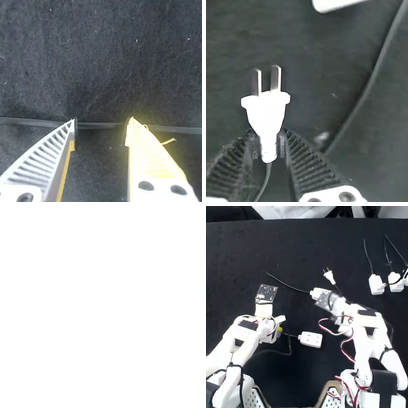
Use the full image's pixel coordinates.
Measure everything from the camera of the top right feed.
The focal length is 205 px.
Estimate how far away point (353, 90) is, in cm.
12.8
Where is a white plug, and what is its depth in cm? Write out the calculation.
Pixel: (265, 109)
Opposite edges: (248, 121), (285, 108)
Apparent span = √((285 - 248)² + (121 - 108)²) = 39 px
Physical span ≈ 2.1 cm
Distance from the camera = focal length · physical span / apparent span = 205 · 2.1 / 39 = 11.0 cm
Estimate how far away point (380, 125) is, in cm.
14.4
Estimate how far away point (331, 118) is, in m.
0.131
